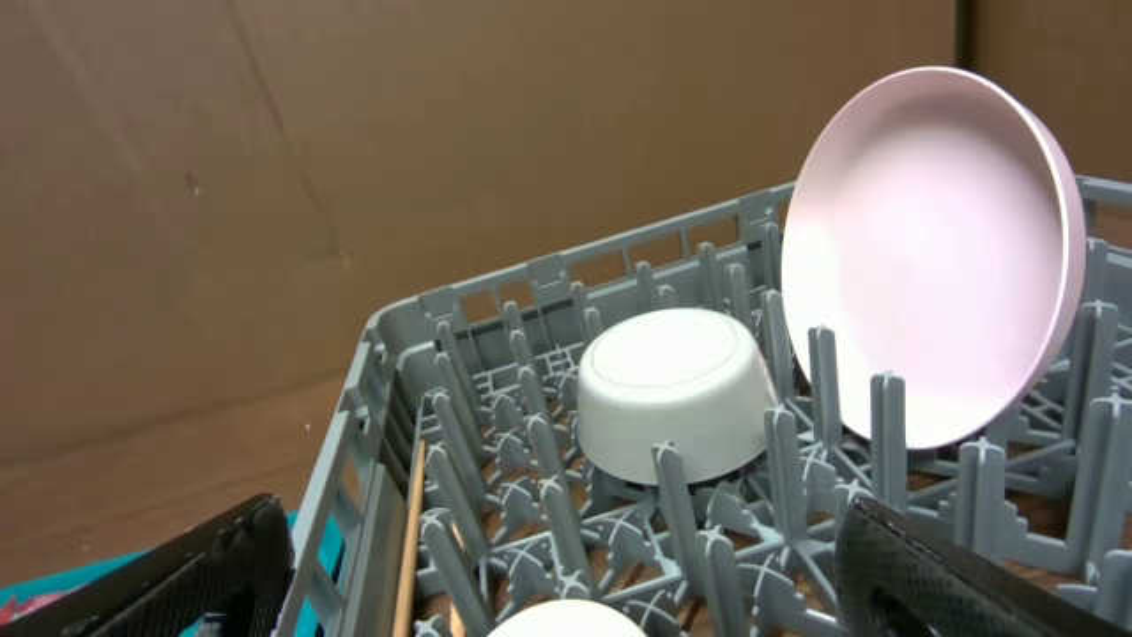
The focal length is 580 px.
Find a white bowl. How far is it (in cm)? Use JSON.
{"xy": [674, 377], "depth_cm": 28.5}
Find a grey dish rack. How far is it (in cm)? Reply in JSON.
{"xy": [756, 515], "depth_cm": 30.1}
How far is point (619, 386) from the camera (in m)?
0.293
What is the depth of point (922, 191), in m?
0.293
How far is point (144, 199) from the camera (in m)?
0.536
